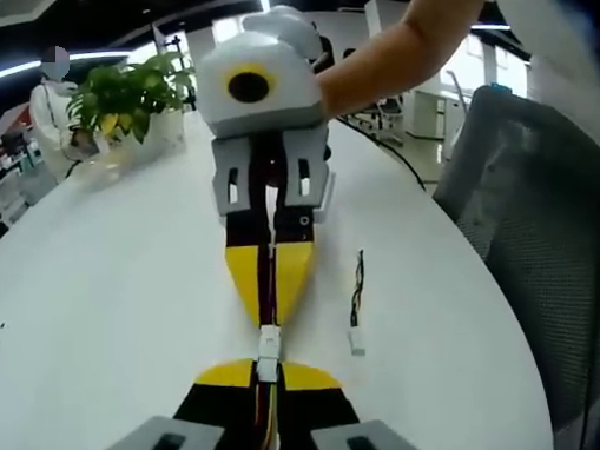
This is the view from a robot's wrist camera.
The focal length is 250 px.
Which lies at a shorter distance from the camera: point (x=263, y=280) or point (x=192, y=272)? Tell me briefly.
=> Point (x=263, y=280) is the nearer one.
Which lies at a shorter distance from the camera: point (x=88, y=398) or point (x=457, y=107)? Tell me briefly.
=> Point (x=88, y=398) is the nearer one.
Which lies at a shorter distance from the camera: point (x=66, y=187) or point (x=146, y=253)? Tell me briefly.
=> Point (x=146, y=253) is the nearer one.
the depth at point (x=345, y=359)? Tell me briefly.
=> It's 0.135 metres away.
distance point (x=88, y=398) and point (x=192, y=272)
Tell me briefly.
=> 0.149 metres
